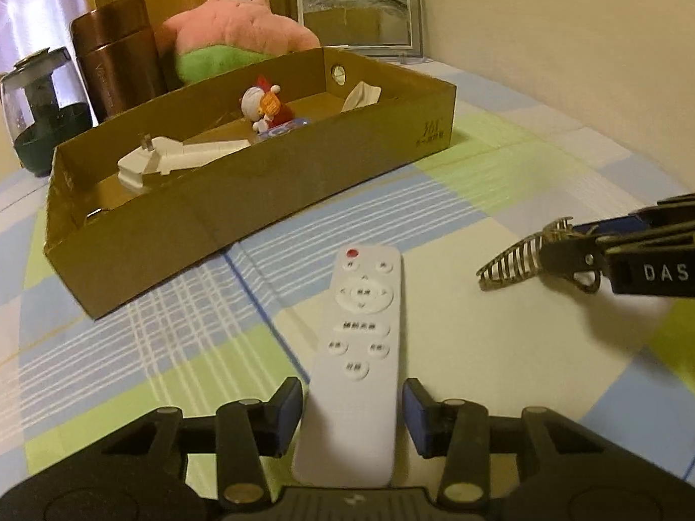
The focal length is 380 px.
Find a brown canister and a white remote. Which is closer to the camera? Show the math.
Brown canister: at (113, 39), depth ≈ 30.6 cm
White remote: at (345, 439), depth ≈ 13.5 cm
Comparison: 13.5 < 30.6
Answer: white remote
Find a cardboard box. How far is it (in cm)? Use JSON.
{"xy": [108, 257], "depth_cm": 18.8}
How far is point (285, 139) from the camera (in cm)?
21.9
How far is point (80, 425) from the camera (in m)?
0.158
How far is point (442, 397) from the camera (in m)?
0.172
